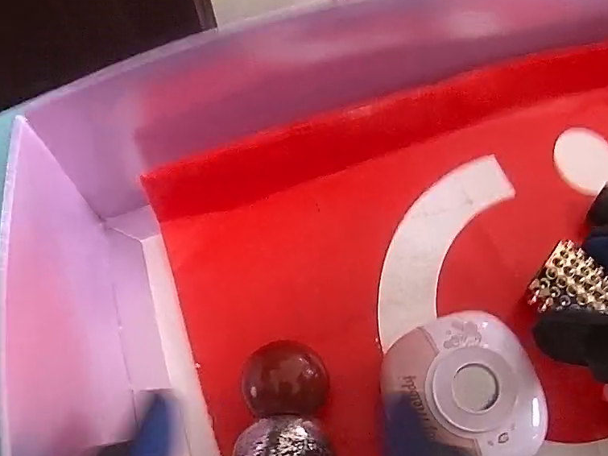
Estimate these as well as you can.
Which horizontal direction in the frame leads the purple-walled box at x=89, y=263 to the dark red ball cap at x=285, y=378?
right
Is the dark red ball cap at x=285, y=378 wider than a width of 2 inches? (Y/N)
N
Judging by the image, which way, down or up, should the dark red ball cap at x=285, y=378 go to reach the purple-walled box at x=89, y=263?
up
